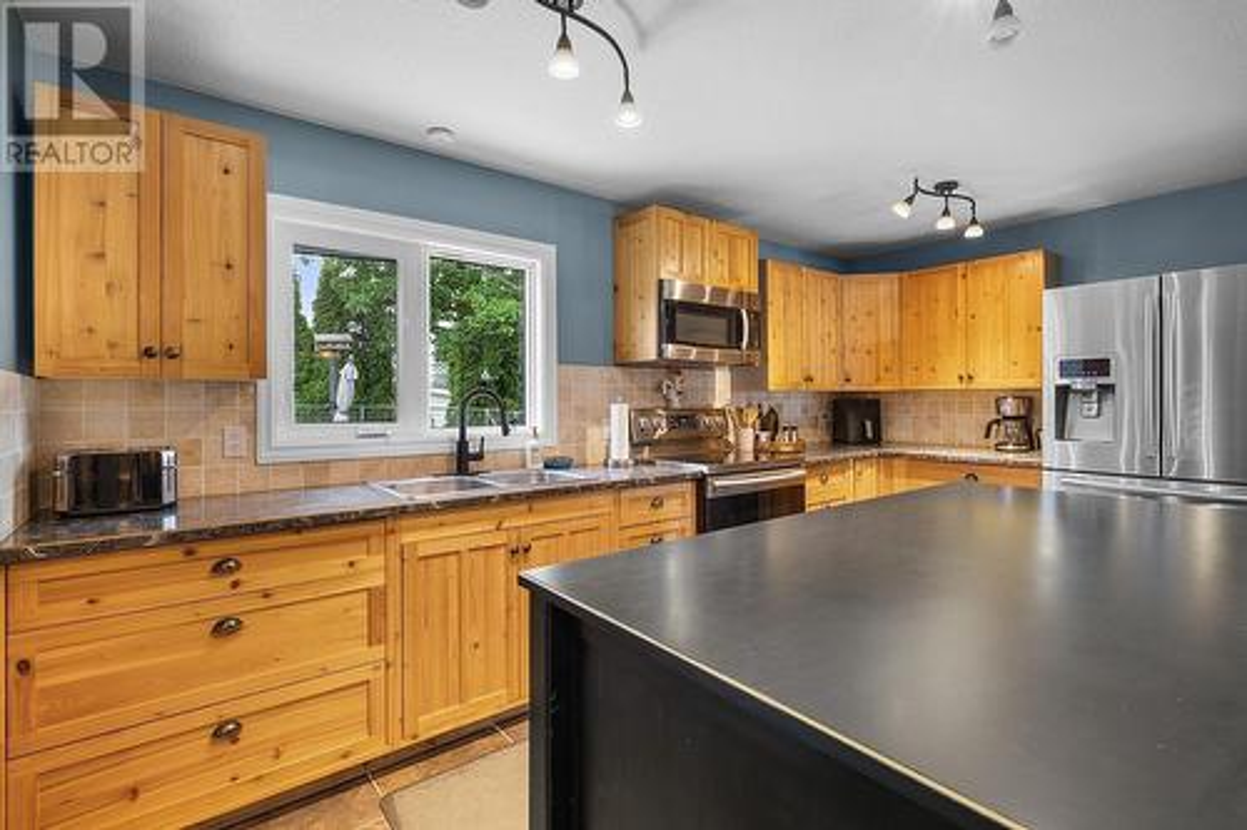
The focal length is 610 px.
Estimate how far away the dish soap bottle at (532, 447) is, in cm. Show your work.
Edge pixels: (533, 425), (533, 469)
True size ≈ 22.7 cm
Apparent size = 469 - 425 = 44 px
Depth = focal length × true size / apparent size = 610 × 22.7 / 44 = 314.7 cm
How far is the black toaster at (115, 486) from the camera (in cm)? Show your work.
Edge pixels: (53, 484), (177, 479)
True size ≈ 37.8 cm
Apparent size = √((177 - 53)² + (484 - 479)²) = 124 px
Depth = focal length × true size / apparent size = 610 × 37.8 / 124 = 186.0 cm
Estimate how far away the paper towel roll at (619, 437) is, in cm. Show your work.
Edge pixels: (619, 402), (619, 464)
True size ≈ 34.2 cm
Apparent size = 464 - 402 = 62 px
Depth = focal length × true size / apparent size = 610 × 34.2 / 62 = 336.5 cm
